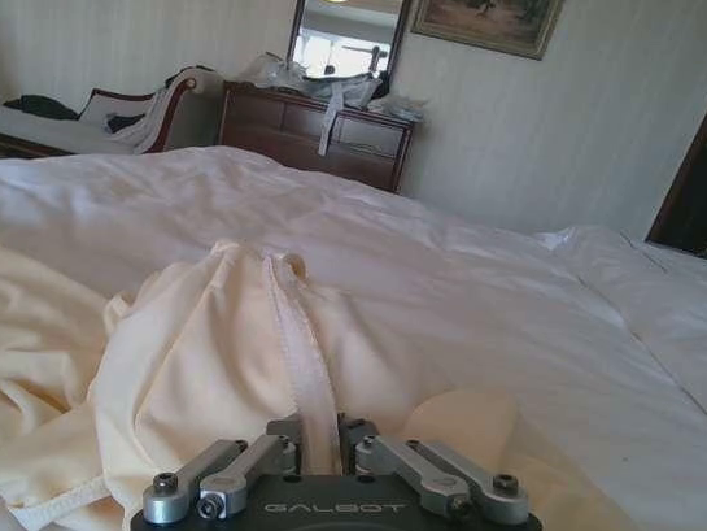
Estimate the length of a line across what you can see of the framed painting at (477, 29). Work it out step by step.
Actual size ≈ 81.2 cm
Opposite edges: (413, 29), (553, 29)
Size in the image = 553 − 413 = 140 px
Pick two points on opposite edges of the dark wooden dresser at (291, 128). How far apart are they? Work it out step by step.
Actual size ≈ 114.2 cm
Opposite edges: (223, 112), (405, 157)
Size in the image = √((405 − 223)² + (157 − 112)²) = 187 px
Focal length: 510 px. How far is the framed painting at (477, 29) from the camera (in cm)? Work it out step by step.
Distance = focal length × actual size ÷ size in the image = 510 × 81.2 ÷ 140 = 295.8 cm
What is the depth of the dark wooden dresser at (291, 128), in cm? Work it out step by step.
Distance = focal length × actual size ÷ size in the image = 510 × 114.2 ÷ 187 = 311.5 cm
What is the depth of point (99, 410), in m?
0.227
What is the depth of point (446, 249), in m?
1.017
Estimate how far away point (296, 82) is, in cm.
304.0
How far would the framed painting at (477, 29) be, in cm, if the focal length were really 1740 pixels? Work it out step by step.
Distance = focal length × actual size ÷ size in the image = 1740 × 81.2 ÷ 140 = 1009.2 cm
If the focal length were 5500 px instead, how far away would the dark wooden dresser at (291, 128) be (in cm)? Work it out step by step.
Distance = focal length × actual size ÷ size in the image = 5500 × 114.2 ÷ 187 = 3358.8 cm
